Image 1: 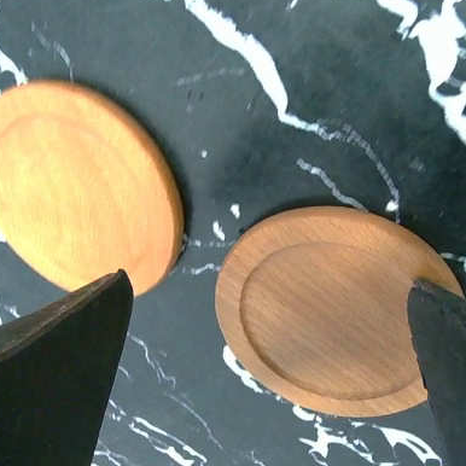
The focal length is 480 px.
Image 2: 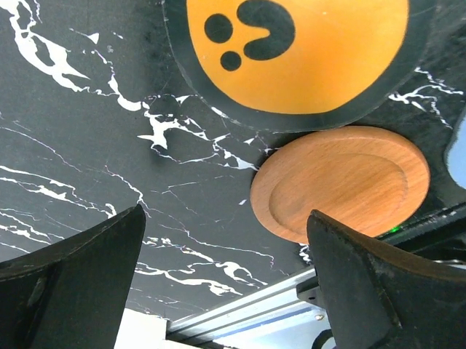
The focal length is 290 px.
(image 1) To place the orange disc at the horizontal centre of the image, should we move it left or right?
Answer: right
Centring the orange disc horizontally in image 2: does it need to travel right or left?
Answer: left
